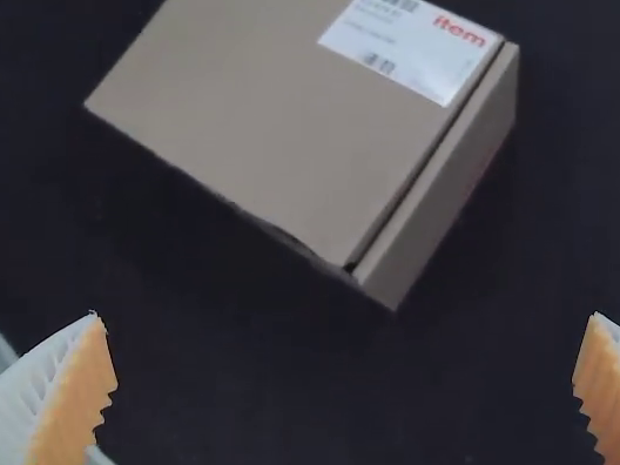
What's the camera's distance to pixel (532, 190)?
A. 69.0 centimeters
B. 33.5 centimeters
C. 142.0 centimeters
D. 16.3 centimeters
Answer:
B
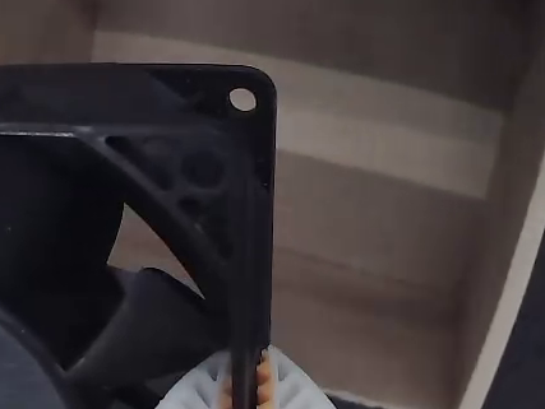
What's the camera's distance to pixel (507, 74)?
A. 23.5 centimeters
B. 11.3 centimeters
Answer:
A
